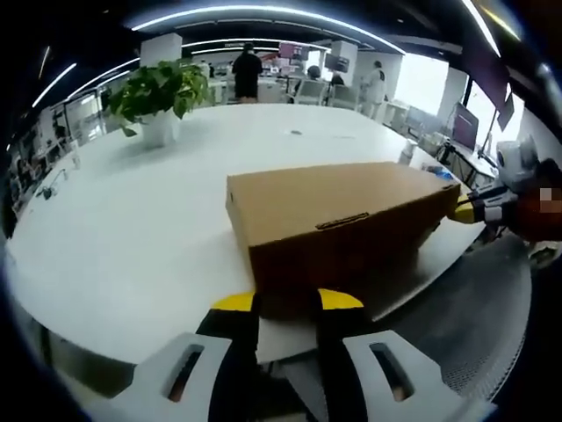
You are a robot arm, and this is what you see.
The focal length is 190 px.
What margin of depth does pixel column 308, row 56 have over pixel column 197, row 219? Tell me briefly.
Approximately 235.4 cm.
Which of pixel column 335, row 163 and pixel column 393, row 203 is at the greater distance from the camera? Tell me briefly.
My answer is pixel column 335, row 163.
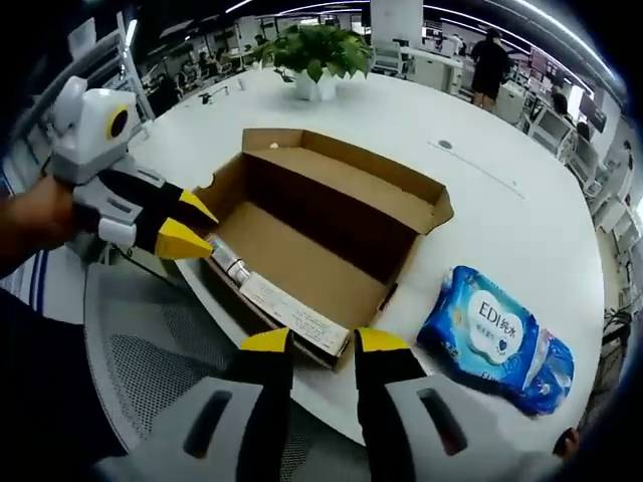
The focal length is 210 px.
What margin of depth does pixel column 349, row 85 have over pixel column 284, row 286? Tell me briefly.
Approximately 45.2 cm.
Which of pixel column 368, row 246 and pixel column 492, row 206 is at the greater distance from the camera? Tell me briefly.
My answer is pixel column 492, row 206.
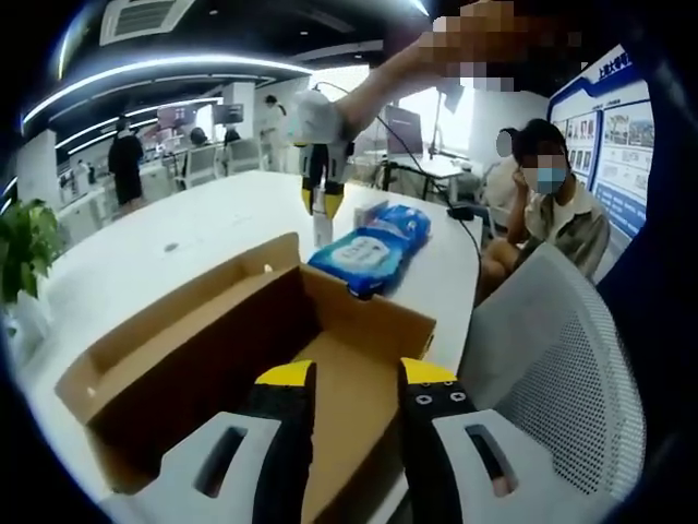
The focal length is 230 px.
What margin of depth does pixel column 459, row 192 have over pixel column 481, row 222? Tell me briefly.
Approximately 146.7 cm.
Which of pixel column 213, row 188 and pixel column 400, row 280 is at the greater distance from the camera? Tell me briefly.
My answer is pixel column 213, row 188.
